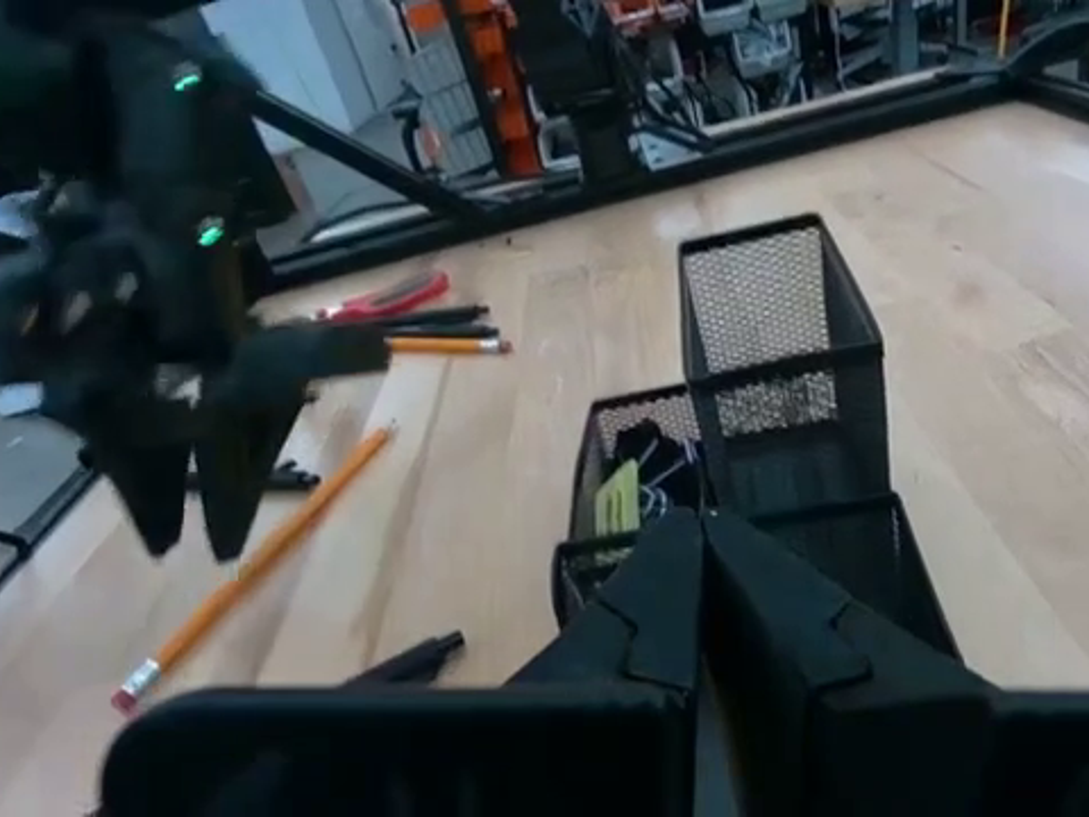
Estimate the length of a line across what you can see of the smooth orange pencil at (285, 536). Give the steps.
True size ≈ 18.0 cm
Endpoints: (116, 706), (392, 430)
Size in the image = sqrt((392 - 116)^2 + (706 - 430)^2) = 390 px
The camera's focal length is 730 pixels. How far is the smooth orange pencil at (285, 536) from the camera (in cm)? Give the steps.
Depth = focal length * true size / size in the image = 730 * 18.0 / 390 = 33.7 cm
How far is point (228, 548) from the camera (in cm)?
32.0
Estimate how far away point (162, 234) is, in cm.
27.6
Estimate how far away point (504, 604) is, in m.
0.284
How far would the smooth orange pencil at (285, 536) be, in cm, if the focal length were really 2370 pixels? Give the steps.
Depth = focal length * true size / size in the image = 2370 * 18.0 / 390 = 109.4 cm
